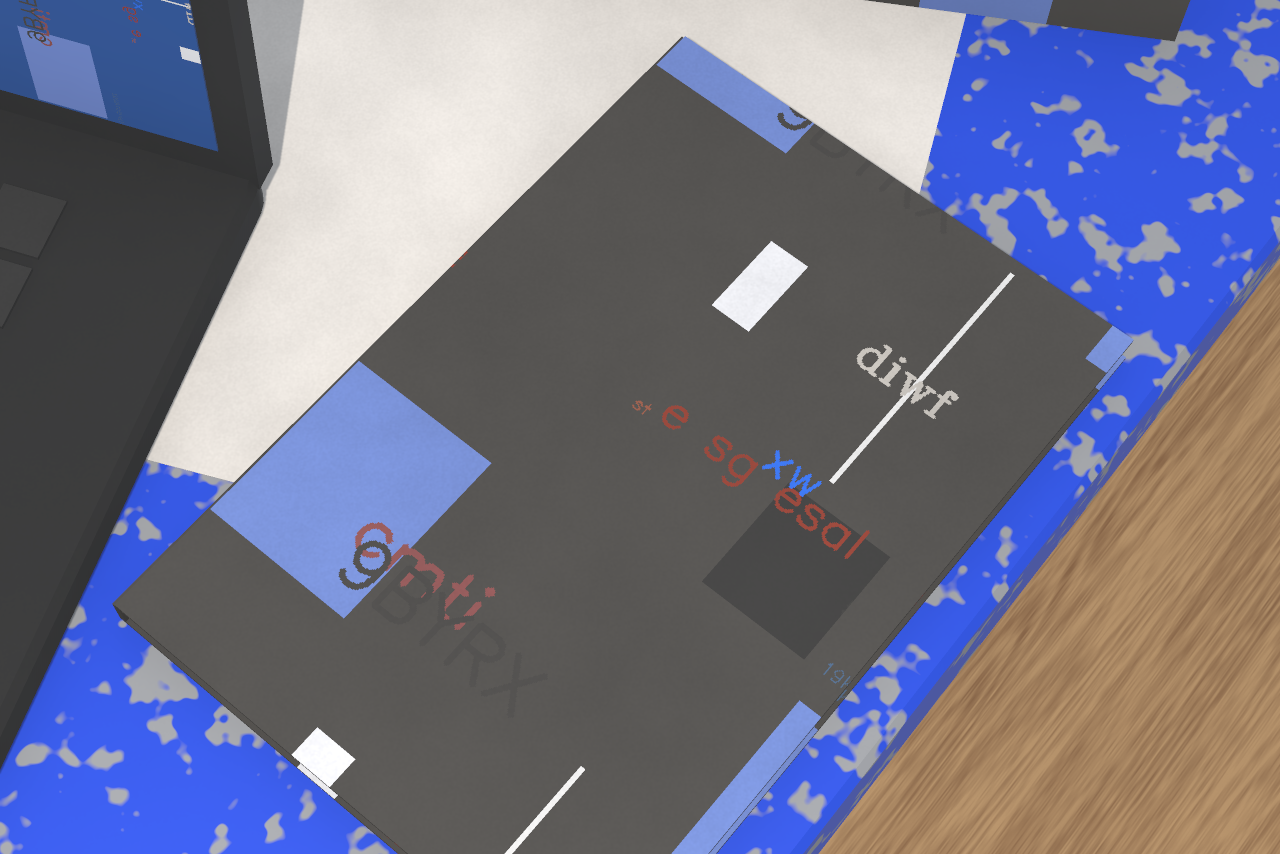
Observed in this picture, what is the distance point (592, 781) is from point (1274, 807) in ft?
2.70

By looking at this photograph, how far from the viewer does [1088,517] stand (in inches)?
49.52

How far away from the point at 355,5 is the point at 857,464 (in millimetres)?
178

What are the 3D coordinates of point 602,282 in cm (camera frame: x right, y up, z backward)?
(-0.9, 3.3, -50.3)

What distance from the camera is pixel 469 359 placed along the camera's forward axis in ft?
1.62

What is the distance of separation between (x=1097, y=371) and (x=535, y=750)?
15.4 centimetres

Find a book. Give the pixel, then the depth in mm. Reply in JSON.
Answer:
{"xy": [628, 487], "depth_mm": 480}

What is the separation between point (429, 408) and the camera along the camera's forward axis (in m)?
0.49

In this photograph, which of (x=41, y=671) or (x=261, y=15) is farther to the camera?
(x=261, y=15)

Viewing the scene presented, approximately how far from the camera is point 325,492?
479mm

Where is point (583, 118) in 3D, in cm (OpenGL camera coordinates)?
(-1.4, 7.5, -53.4)

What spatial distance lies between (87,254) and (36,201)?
0.02 m

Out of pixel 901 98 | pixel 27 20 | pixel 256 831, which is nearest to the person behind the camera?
pixel 256 831

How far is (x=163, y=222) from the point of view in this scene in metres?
0.51

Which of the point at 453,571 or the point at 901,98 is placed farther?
the point at 901,98

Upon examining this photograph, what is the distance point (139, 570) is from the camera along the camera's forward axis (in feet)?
1.58

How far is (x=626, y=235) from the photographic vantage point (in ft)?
1.67

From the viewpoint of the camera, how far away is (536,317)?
1.636 ft
